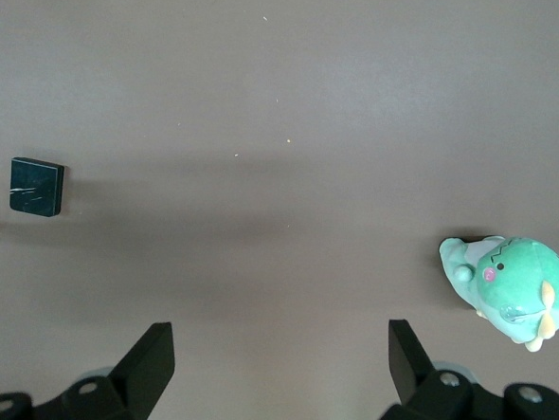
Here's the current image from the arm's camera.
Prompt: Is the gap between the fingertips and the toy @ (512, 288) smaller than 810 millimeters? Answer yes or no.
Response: Yes

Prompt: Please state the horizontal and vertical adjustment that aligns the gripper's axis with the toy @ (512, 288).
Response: Right 250 millimeters, down 78 millimeters

